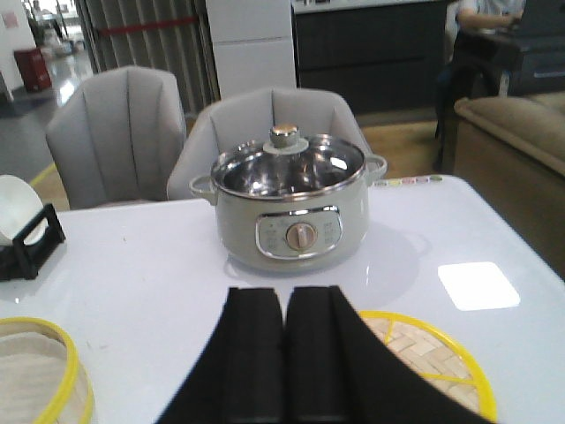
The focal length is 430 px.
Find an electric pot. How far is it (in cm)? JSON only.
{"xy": [287, 194], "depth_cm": 57.7}
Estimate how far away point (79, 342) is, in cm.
57.1
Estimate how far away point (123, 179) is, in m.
1.566
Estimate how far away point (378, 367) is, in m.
0.082
